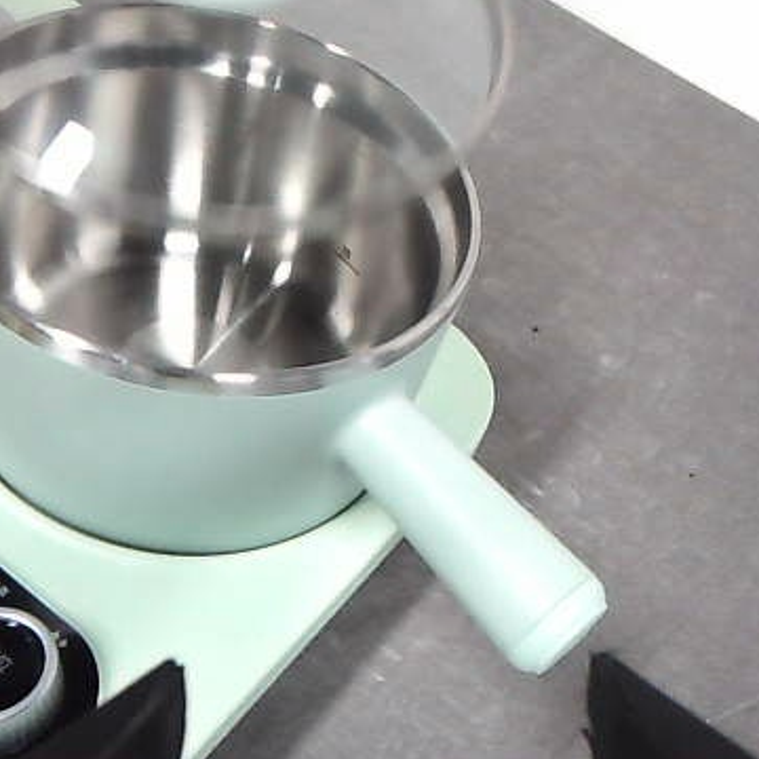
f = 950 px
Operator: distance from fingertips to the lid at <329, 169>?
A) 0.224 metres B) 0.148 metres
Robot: A) 0.224 metres
